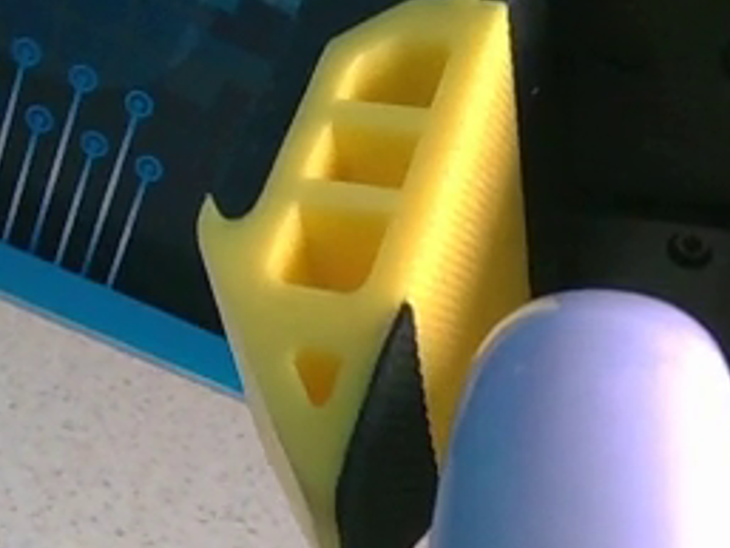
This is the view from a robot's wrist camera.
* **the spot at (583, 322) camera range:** 0.07 m
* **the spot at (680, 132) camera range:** 0.15 m
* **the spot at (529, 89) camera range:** 0.14 m
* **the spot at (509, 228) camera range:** 0.14 m
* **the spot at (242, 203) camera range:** 0.12 m
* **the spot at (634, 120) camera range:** 0.15 m
